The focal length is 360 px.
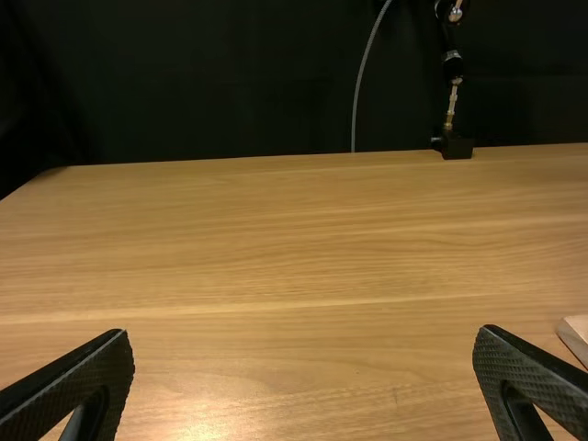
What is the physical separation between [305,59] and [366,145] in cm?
19.8

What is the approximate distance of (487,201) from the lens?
455 millimetres

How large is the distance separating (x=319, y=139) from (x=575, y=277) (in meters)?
0.476

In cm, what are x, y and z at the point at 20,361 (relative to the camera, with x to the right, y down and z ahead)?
(-21.0, 10.8, 27.0)

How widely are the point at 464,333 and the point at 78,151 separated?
2.349 feet

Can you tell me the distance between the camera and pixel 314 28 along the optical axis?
0.601 metres

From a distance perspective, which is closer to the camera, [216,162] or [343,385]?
[343,385]

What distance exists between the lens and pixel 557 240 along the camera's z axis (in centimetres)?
37.7

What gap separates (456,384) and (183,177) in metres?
0.456

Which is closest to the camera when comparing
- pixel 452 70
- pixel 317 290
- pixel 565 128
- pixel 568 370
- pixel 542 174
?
pixel 568 370

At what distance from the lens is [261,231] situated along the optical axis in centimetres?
41.3

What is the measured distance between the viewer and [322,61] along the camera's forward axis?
62.8 cm

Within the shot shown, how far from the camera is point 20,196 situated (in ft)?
1.697

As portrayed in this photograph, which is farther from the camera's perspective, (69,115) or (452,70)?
(69,115)

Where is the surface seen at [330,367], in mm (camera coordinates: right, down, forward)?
(24, 107, 256)

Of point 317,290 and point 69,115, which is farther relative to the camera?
point 69,115

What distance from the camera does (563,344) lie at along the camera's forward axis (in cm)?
26.5

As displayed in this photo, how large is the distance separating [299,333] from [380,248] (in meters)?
0.140

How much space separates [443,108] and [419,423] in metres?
0.597

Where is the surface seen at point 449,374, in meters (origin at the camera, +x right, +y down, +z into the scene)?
(0.106, 0.108, 0.248)

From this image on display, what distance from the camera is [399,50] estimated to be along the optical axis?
62.2 centimetres

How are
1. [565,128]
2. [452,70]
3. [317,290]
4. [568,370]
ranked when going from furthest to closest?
1. [565,128]
2. [452,70]
3. [317,290]
4. [568,370]

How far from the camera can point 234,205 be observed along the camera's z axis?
47.0 cm
